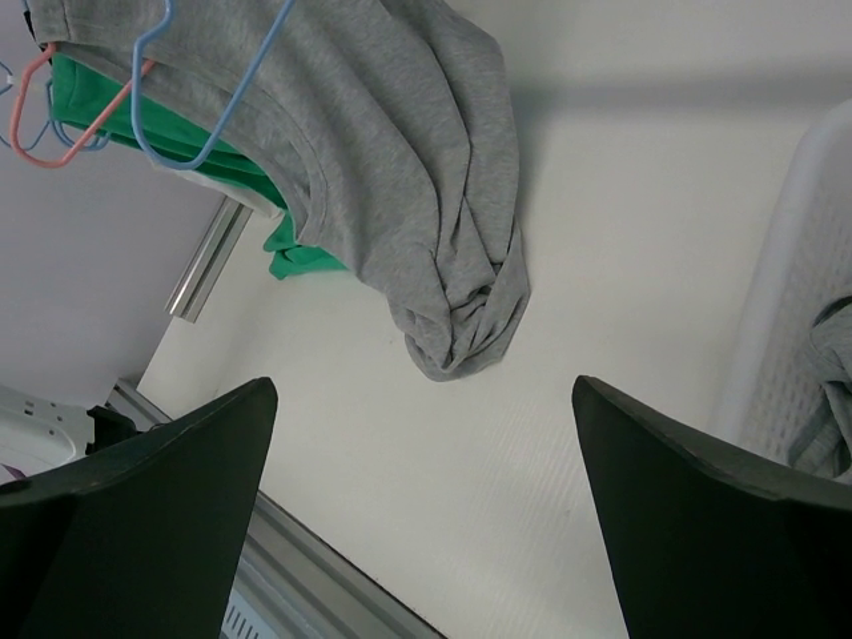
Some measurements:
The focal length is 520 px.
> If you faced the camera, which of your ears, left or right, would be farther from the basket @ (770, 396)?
right
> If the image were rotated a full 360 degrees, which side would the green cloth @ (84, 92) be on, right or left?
left
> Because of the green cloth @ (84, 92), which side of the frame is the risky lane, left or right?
left
